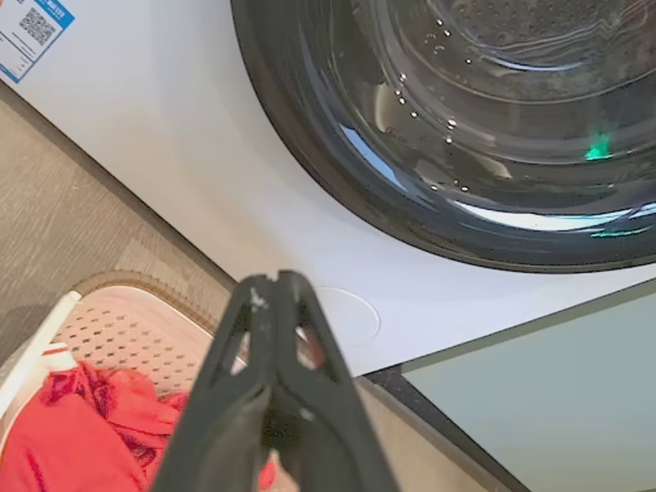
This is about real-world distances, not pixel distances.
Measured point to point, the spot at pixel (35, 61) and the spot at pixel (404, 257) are 397 mm apart.
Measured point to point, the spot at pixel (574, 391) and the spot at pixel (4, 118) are 714 mm apart.
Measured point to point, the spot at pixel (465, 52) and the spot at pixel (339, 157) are 130 mm apart.
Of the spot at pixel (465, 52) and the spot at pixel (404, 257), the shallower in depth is the spot at pixel (465, 52).
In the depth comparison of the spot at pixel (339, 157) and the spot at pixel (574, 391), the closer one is the spot at pixel (339, 157).
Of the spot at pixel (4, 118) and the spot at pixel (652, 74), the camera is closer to the spot at pixel (652, 74).
